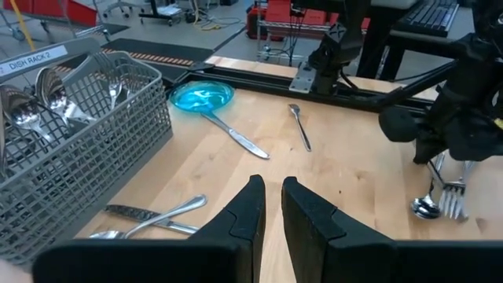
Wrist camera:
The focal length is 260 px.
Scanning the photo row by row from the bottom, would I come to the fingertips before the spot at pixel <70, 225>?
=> No.
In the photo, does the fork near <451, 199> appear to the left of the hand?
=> No
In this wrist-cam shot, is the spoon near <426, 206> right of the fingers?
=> Yes
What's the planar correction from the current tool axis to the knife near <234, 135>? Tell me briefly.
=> Move 5.0cm left and 10.7cm down.
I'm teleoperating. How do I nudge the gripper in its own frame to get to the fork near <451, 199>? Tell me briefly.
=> Go 29.3cm right, 15.6cm down and 23.9cm forward.
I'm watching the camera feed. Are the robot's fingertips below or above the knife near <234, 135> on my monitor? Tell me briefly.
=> The robot's fingertips appear below the knife near <234, 135> in the 2D image.
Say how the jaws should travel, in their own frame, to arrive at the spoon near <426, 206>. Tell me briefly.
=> You'd move 24.8cm right, 16.1cm down and 22.7cm forward.
